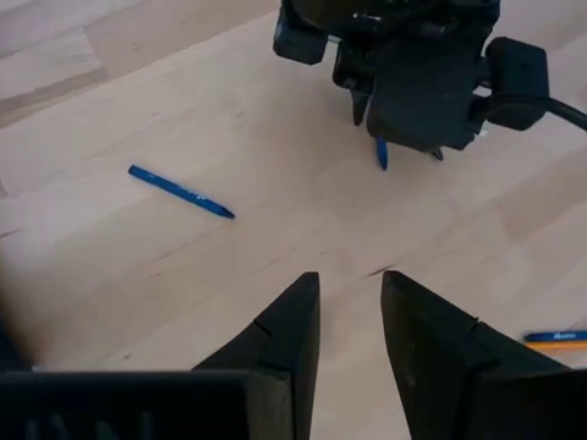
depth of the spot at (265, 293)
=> 12.8 inches
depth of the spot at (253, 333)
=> 2.8 inches
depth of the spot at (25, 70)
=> 12.2 inches
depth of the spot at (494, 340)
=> 2.6 inches
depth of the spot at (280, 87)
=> 13.2 inches
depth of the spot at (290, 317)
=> 3.0 inches
